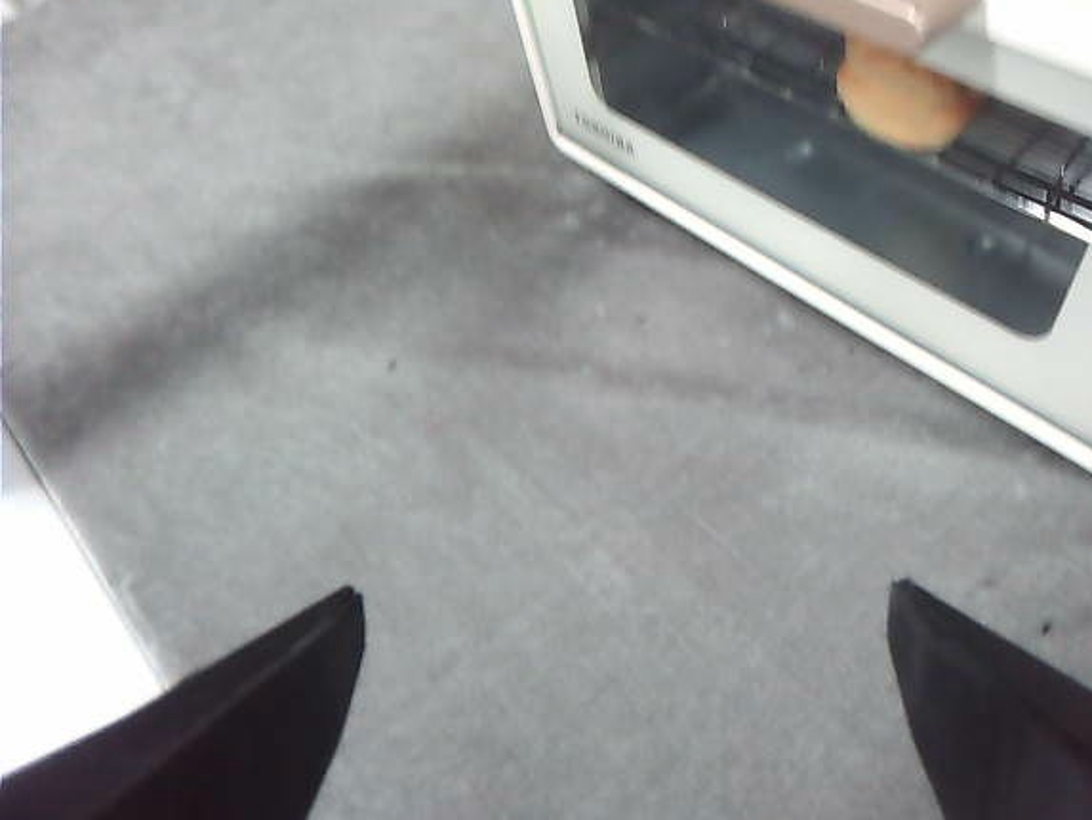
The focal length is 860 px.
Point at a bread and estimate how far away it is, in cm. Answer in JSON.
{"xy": [911, 107], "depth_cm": 29.2}
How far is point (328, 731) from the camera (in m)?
0.110
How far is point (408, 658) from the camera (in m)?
0.339
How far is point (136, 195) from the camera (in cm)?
51.5
